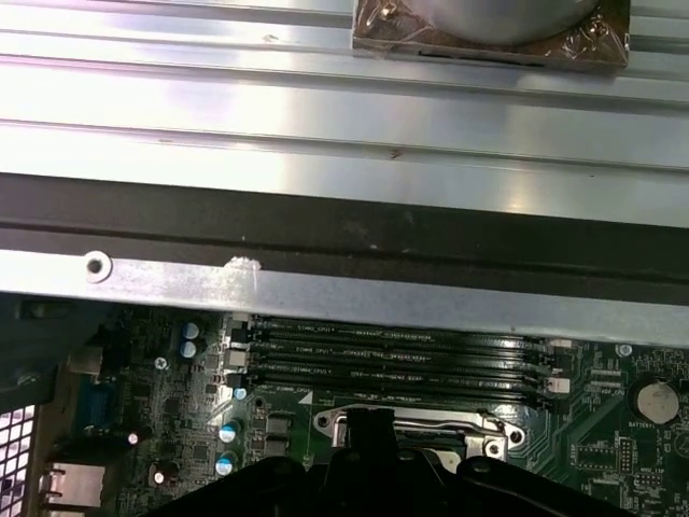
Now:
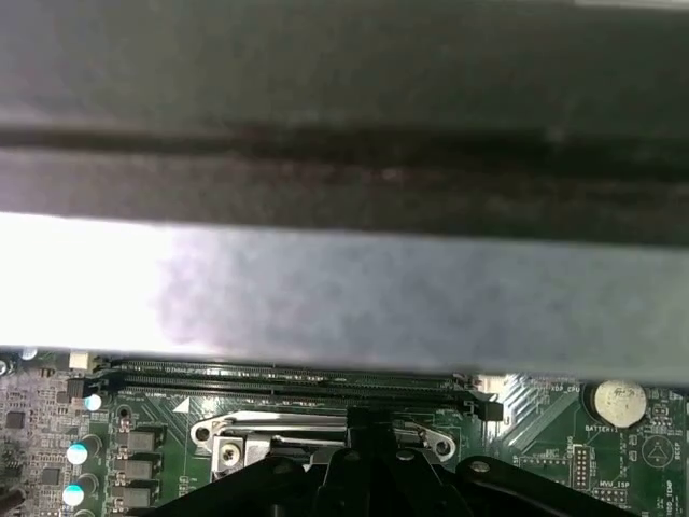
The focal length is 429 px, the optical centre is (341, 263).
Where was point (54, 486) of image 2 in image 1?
[202, 460]
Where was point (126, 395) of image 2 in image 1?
[261, 389]
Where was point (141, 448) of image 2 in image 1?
[277, 431]
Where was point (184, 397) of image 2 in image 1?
[308, 392]
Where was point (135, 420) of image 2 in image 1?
[268, 409]
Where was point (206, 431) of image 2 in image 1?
[324, 419]
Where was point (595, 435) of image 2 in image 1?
[637, 430]
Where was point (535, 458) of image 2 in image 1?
[589, 447]
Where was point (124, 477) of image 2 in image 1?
[259, 454]
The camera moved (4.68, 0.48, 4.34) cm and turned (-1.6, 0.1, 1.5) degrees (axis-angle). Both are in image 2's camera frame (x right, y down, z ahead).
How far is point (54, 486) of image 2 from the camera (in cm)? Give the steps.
Match in image 1: (202, 460)
Lens distortion: small
Without the rotation = (202, 460) rotated by (1.6, -0.1, -1.5) degrees = (208, 449)
Parallax in x = 208 − 54 = 154 px
Pixels from centre = 208 − 341 = -133 px
Depth = (focal length × move right − pixels from centre × move ahead) / parallax = (429 × 4.68 − (-133) × 4.34) / 154 = (2007.72 − (-577.22)) / 154 = 2584.94 / 154 = 16.8 cm
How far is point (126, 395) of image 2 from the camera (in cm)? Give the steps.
Match in image 1: (261, 389)
Lens distortion: small
Without the rotation = (261, 389) rotated by (1.6, -0.1, -1.5) degrees = (264, 378)
Parallax in x = 264 − 126 = 138 px
Pixels from centre = 264 − 341 = -77 px
Depth = (focal length × move right − pixels from centre × move ahead) / parallax = (429 × 4.68 − (-77) × 4.34) / 138 = (2007.72 − (-334.18)) / 138 = 2341.9 / 138 = 17.0 cm
